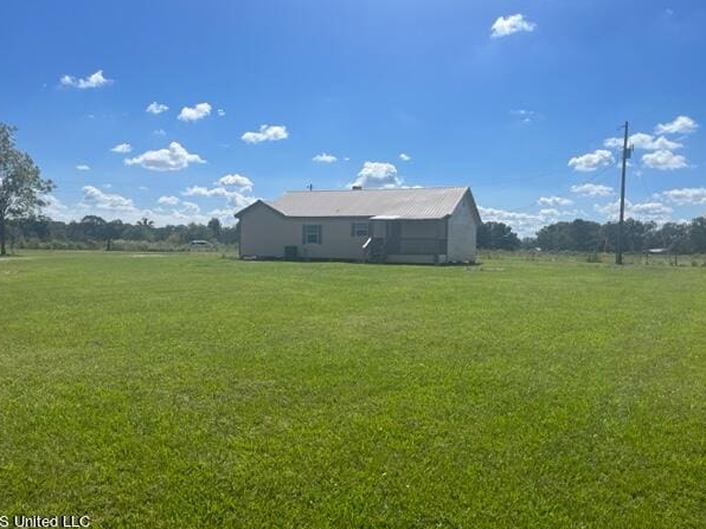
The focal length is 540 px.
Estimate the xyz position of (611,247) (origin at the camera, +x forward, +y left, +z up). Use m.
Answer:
(75.37, -36.33, 2.32)

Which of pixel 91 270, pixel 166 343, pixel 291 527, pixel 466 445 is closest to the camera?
pixel 291 527

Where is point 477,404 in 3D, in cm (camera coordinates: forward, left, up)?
(453, -105, -118)

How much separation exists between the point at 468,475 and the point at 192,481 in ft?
5.45

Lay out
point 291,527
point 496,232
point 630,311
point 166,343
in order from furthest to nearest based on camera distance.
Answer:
point 496,232 > point 630,311 > point 166,343 > point 291,527

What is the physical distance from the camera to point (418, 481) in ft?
10.5

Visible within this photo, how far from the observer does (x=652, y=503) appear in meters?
3.03

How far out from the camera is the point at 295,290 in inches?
515

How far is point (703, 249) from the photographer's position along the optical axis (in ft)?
235

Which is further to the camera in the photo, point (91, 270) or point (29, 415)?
point (91, 270)

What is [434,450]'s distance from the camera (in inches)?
142

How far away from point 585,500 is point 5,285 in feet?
50.0

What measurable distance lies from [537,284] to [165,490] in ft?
46.0

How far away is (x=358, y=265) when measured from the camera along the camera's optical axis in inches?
957

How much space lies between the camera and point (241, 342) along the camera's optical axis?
269 inches

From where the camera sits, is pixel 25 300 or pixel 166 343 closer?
pixel 166 343

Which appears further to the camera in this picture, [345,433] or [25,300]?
[25,300]

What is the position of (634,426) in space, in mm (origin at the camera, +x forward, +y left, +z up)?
(4097, -2144, -1237)

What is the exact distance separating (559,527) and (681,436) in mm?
1762

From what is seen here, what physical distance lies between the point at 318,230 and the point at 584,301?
67.2 feet

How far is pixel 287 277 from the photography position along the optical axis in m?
17.0

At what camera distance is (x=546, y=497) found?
3.07 meters

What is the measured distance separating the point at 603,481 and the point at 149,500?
2665mm
